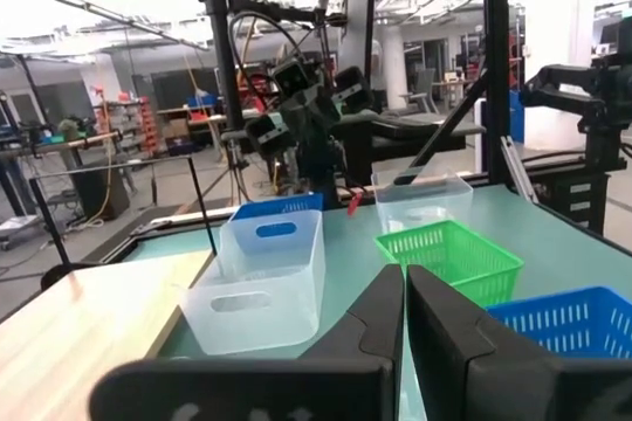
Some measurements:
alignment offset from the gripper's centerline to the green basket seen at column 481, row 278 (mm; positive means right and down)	108, 147
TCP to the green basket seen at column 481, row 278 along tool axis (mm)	258
